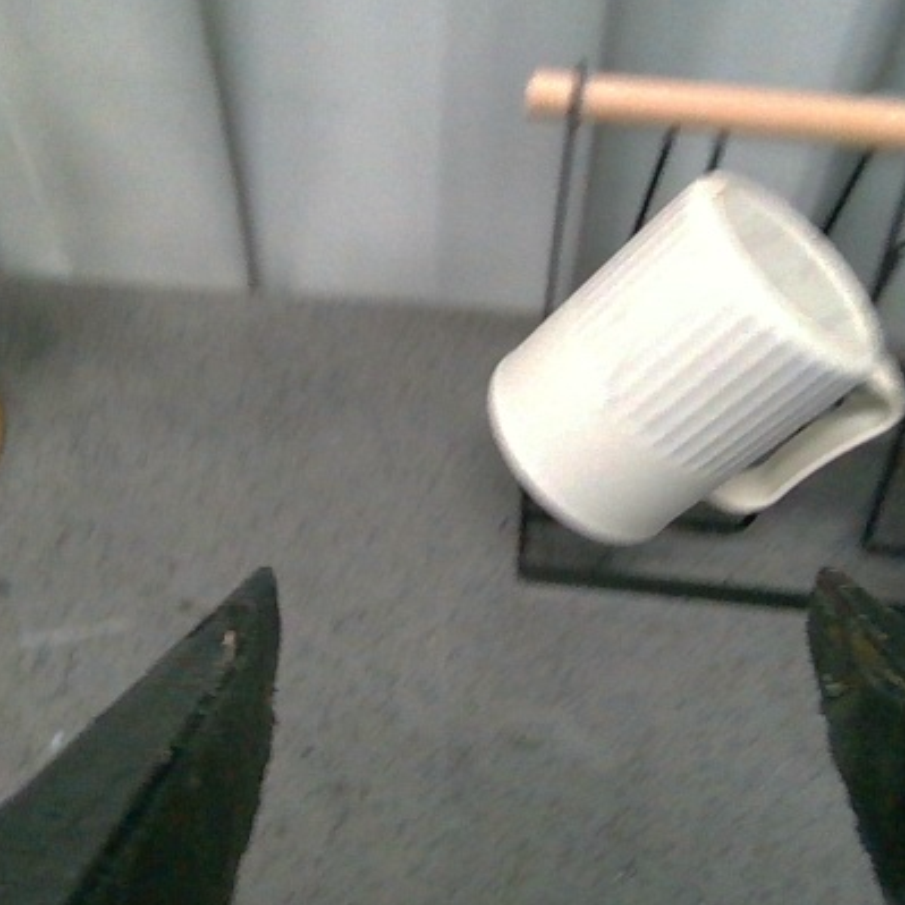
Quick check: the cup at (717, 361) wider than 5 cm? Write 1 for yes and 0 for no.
1

